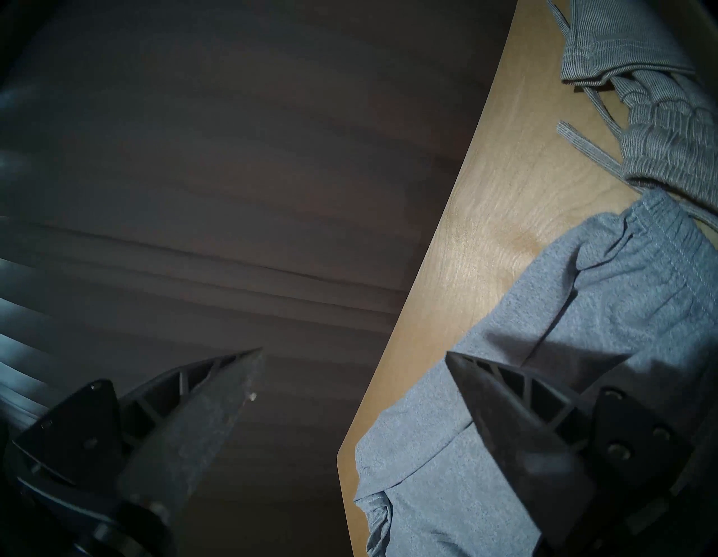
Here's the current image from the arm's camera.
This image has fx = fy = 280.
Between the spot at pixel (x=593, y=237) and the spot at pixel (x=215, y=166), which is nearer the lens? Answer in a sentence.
The spot at pixel (x=593, y=237) sits closer.
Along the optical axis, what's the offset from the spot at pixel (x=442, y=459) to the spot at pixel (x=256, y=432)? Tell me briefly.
Estimated 38.4 in.
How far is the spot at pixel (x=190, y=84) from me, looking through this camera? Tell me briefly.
Around 22.6 in.
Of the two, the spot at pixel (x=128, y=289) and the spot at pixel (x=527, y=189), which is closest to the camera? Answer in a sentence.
That would be the spot at pixel (x=527, y=189).
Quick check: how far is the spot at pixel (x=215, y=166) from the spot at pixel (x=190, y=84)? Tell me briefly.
About 8.4 in.
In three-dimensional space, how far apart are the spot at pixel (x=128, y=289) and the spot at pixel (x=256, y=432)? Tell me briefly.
Best guess: 32.6 in.
